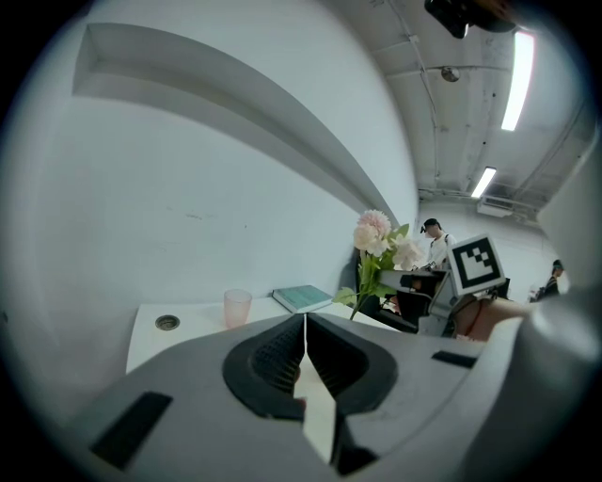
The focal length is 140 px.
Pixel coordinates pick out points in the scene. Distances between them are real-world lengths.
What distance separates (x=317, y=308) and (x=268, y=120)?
822 mm

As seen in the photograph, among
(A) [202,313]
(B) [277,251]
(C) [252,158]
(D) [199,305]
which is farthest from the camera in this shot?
(B) [277,251]

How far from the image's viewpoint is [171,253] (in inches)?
13.23

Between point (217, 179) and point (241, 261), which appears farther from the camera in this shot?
point (241, 261)

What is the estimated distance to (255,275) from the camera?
1.813 ft

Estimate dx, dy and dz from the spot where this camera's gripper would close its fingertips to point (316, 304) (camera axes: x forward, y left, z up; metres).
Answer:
(0.473, -0.051, -0.221)

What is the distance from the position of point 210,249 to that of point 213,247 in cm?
1.6

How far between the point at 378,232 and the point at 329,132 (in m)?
0.513

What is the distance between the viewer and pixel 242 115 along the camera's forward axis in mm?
394

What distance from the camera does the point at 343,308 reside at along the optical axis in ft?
2.115

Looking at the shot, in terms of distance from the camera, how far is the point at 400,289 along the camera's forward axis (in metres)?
0.190

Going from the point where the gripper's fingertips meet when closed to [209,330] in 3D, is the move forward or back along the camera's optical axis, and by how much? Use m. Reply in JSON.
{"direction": "forward", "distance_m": 0.194}

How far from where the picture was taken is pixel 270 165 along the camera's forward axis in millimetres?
520

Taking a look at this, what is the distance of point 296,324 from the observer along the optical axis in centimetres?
9.5

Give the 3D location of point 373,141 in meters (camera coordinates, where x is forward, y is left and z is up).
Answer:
(0.789, -0.482, 0.680)

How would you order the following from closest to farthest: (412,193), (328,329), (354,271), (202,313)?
(328,329) → (202,313) → (354,271) → (412,193)

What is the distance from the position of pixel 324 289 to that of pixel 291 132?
3.032 feet

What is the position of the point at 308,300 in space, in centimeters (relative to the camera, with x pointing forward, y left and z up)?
(59.1, -2.6, -26.0)

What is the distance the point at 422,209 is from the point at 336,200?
15.694ft

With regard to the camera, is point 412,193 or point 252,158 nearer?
point 252,158

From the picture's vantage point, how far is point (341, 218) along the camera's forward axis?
0.942 meters

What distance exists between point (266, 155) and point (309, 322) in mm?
584

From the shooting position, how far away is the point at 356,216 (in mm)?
1100

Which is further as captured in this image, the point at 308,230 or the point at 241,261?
the point at 308,230

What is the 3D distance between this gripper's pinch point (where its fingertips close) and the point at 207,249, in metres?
0.442

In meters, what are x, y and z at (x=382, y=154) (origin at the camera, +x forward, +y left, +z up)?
(0.920, -0.618, 0.675)

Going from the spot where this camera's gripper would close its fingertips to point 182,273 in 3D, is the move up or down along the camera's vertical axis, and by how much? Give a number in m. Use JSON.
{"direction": "down", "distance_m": 0.048}
